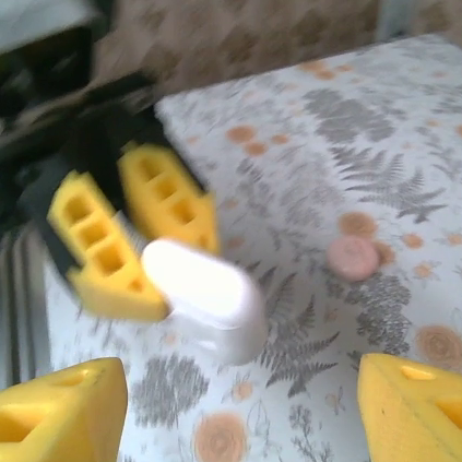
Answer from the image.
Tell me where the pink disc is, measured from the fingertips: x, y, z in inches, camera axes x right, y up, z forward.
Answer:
(4.2, -0.1, 12.0)
